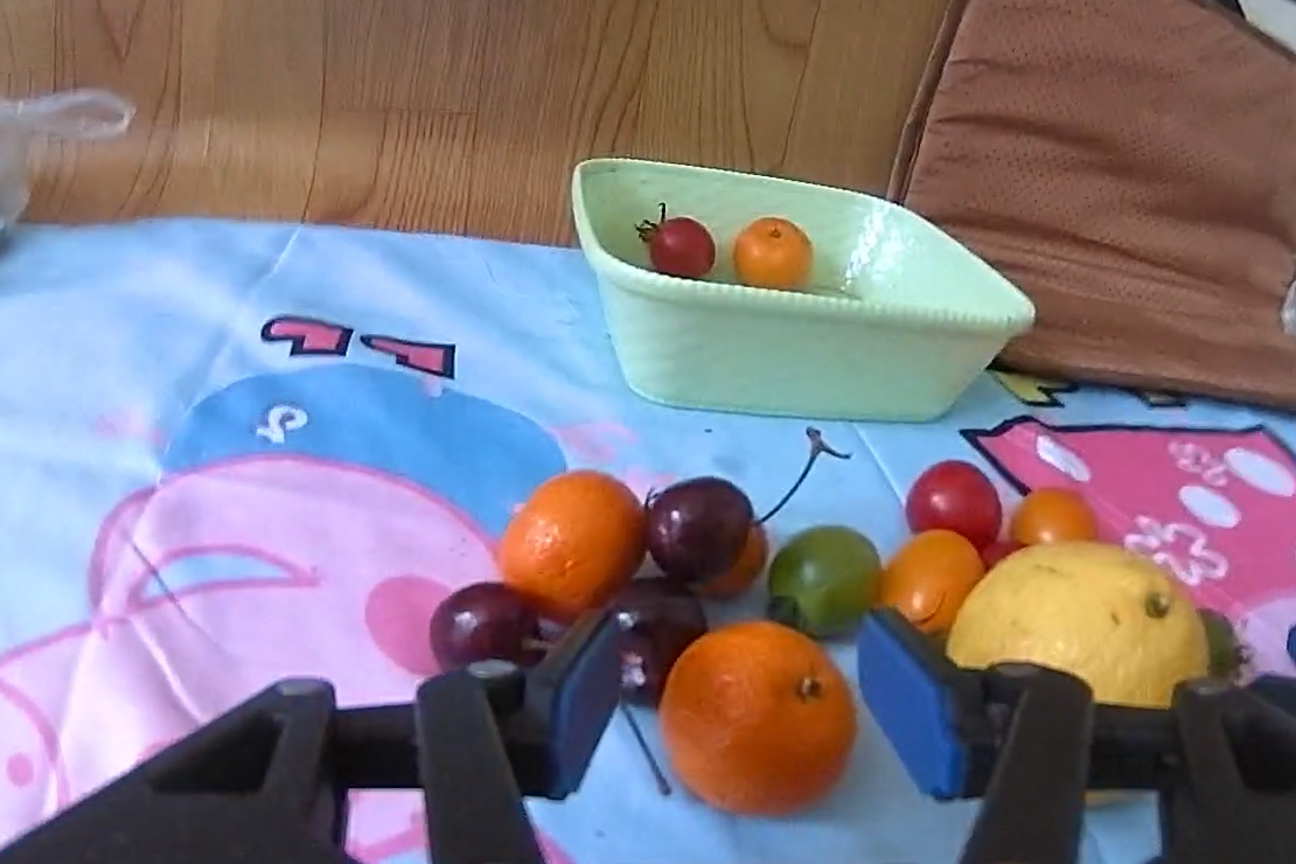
[request] To line the lemon up horizontally with the small orange at 754,702 in the image, which way should it slide, left or right?
[reply] Left
[request] If the brown cushion at 1112,138 is the target, which direction of camera turn would correct the aim, right or left?
[reply] Right
[request] Viewed from the camera, which direction does the small orange at 754,702 move if it trades places with the lemon: right or left?
[reply] Right
[request] Right or left: which direction should I push the brown cushion at 1112,138 to widen its gap from the photo's centre line?
[reply] Right
